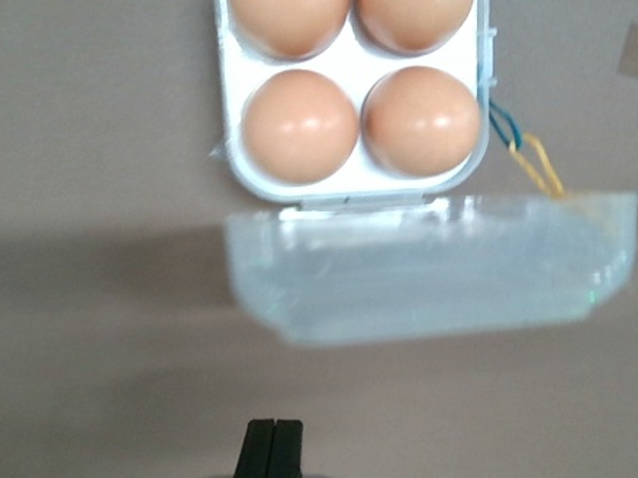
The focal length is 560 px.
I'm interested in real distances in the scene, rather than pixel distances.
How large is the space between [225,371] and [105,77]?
138 millimetres

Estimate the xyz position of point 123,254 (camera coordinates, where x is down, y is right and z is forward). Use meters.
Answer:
(0.007, -0.084, 0.241)

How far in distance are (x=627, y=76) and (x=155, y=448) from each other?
0.912ft

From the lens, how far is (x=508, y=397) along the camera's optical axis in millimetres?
282

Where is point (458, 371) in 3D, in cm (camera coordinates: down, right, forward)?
(6.5, 6.8, 27.5)

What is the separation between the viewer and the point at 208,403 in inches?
10.22

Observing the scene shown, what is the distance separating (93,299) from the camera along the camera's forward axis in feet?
0.797

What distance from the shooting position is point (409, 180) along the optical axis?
21.1 cm

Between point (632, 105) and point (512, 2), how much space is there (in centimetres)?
7.6

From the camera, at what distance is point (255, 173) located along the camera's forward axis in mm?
211

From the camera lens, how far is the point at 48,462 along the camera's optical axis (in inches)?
10.00

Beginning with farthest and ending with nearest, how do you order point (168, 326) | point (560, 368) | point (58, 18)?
point (560, 368)
point (168, 326)
point (58, 18)

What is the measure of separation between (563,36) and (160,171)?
187mm

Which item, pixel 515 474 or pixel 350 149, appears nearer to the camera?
pixel 350 149

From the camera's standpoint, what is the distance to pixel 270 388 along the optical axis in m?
0.263

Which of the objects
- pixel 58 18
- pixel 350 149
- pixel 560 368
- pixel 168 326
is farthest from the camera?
pixel 560 368

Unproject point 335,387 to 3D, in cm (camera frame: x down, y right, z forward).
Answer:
(7.1, 0.8, 26.7)

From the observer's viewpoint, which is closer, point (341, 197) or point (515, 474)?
point (341, 197)

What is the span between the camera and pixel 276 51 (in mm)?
196

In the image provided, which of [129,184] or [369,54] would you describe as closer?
[369,54]

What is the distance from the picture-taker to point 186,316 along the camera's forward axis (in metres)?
0.250

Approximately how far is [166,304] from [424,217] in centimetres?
11.9

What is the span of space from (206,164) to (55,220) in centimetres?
6.8
